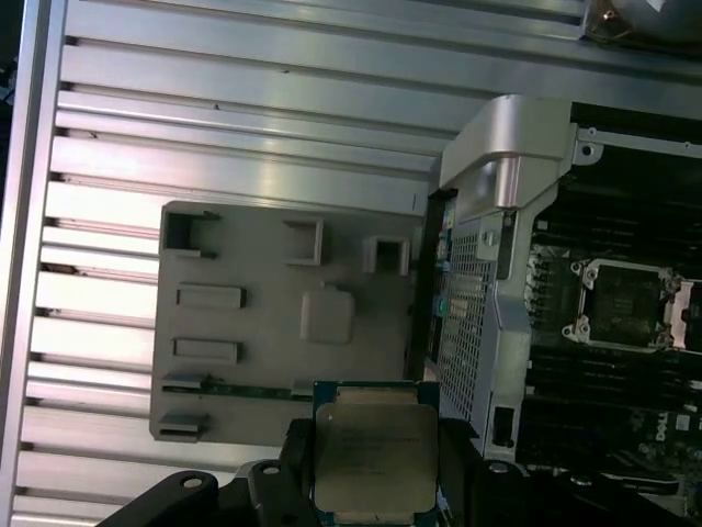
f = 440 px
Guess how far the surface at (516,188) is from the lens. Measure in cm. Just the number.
22.2
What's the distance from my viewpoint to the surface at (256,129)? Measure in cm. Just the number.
38.1
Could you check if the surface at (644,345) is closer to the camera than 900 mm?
yes
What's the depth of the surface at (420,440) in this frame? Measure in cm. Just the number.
15.1
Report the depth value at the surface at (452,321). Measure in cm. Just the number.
30.8
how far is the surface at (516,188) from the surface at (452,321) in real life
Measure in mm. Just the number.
117
